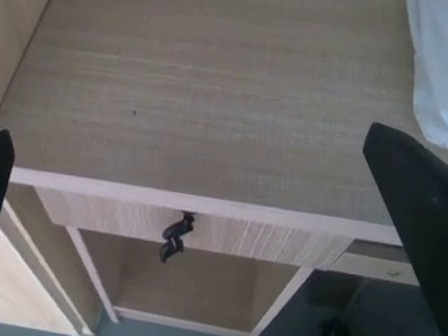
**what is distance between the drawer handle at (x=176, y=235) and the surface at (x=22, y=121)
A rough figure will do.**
Approximately 16 cm.

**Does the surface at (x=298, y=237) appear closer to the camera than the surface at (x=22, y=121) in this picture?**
nope

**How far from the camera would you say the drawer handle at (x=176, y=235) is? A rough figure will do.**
39 cm or so.

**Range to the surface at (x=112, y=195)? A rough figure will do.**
I'd say 37 cm.

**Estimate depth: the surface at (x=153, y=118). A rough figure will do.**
Depth: 38 cm.

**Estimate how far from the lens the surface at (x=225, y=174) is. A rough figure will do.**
Approximately 36 cm.

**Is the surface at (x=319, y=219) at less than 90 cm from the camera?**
yep

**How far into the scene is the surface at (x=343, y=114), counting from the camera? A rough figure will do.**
Close to 41 cm.

